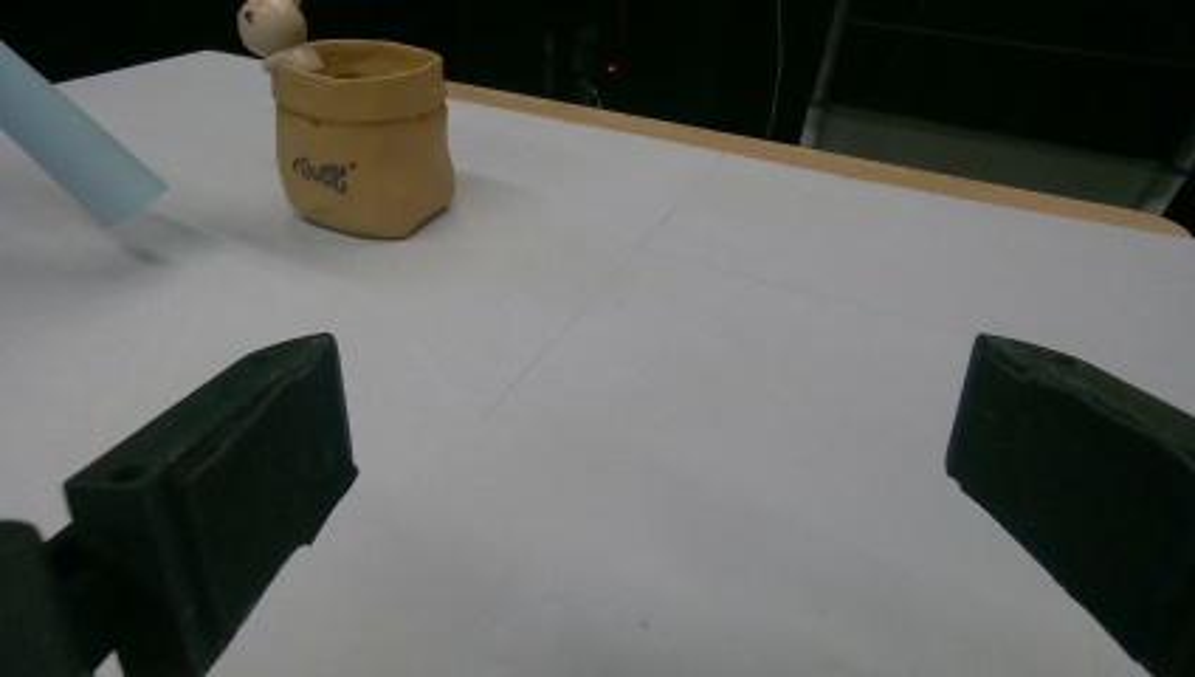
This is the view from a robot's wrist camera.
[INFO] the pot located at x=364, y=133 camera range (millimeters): 268
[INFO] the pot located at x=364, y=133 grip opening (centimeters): 7.8
